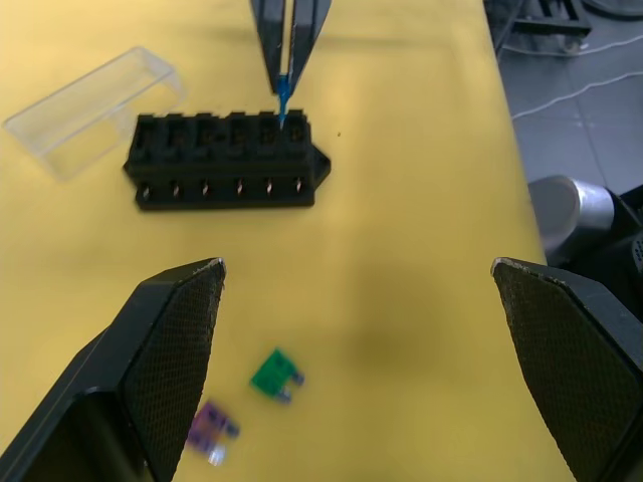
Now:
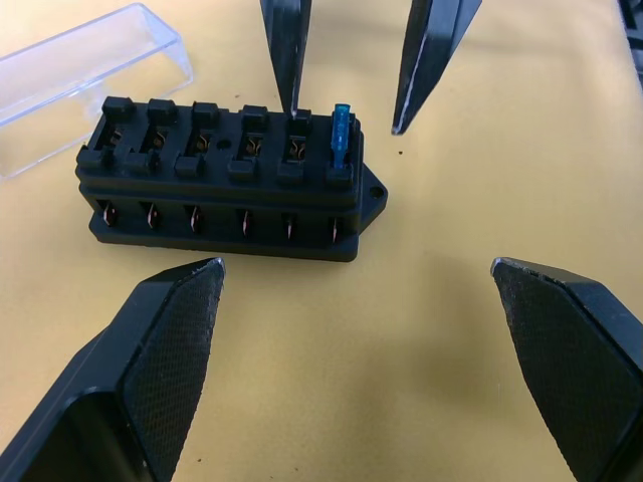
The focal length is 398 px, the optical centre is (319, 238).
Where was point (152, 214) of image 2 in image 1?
[176, 189]
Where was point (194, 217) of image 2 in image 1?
[205, 187]
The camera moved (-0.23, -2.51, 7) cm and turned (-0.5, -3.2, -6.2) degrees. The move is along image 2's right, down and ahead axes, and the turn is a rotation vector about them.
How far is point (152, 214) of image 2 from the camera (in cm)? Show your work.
In image 1: (176, 189)
Lens distortion: small
Without the rotation = (176, 189) rotated by (0.5, 3.2, 6.2) degrees = (207, 173)
Disparity in x = 207 − 152 = 55 px
Pixels from centre = 207 − 319 = -112 px
Depth = (focal length × move right − pixels from centre × move ahead) ÷ disparity = (398 × (-0.23) − (-112) × 7) ÷ 55 = (-91.54 − (-784)) ÷ 55 = 692.46 ÷ 55 = 12.6 cm
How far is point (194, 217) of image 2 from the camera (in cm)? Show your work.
In image 1: (205, 187)
Lens distortion: small
Without the rotation = (205, 187) rotated by (0.5, 3.2, 6.2) degrees = (235, 174)
Disparity in y = 174 − 217 = -43 px
Pixels from centre = 174 − 238 = -64 px
Depth = (focal length × move down − pixels from centre × move ahead) ÷ disparity = (398 × (-2.51) − (-64) × 7) ÷ (-43) = (-998.98 − (-448)) ÷ (-43) = -550.98 ÷ (-43) = 12.8 cm
